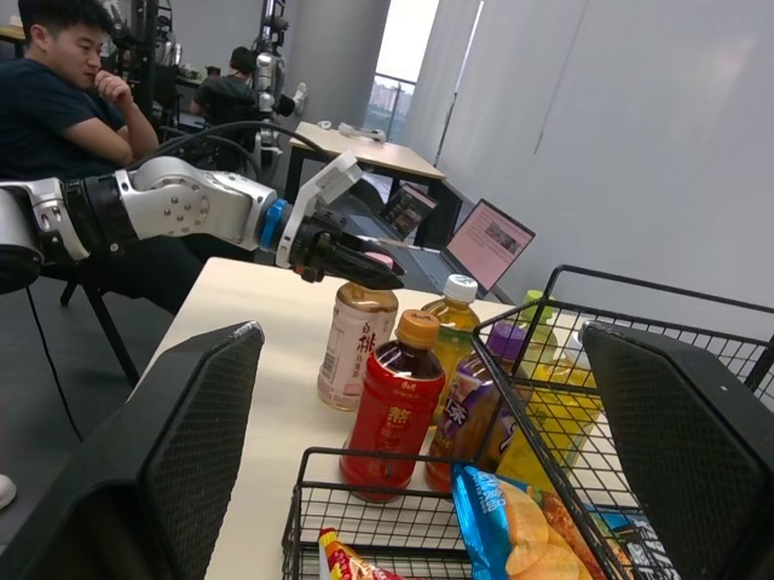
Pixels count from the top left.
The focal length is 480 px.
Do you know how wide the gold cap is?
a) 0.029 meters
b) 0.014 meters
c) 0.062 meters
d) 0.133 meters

a)

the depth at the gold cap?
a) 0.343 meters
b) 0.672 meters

a)

